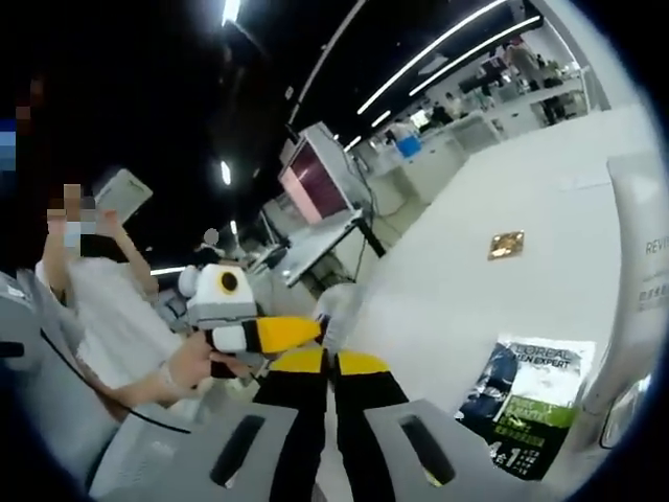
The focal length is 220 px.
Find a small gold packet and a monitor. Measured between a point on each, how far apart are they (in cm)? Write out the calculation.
Small gold packet: at (505, 245), depth ≈ 27.7 cm
Monitor: at (305, 178), depth ≈ 63.4 cm
Gap across the image ≈ 41.3 cm
Depth gap = 63.4 − 27.7 = 35.7 cm
Distance = √(gap across the image² + depth gap²) = √(41.3² + 35.7²) = 54.6 cm
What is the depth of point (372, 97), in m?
4.181
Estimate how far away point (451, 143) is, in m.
1.842
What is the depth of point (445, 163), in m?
2.087
